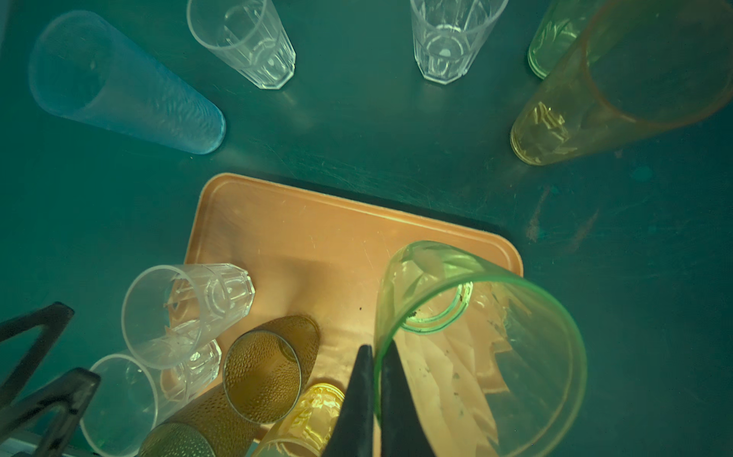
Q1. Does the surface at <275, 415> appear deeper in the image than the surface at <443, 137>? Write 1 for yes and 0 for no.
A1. 0

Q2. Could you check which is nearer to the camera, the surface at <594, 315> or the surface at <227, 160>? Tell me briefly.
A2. The surface at <594, 315> is closer.

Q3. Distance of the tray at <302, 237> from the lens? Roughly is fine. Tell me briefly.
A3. Estimated at 12 in.

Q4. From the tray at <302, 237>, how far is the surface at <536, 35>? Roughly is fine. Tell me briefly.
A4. Somewhere around 13 in.

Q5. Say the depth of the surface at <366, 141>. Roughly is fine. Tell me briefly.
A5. Approximately 12 in.

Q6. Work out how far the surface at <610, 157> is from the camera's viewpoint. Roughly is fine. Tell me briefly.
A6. That's 11 in.

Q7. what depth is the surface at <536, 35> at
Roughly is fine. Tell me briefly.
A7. Approximately 11 in.

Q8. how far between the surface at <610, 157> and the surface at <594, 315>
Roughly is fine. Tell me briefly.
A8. Roughly 6 in in a straight line.

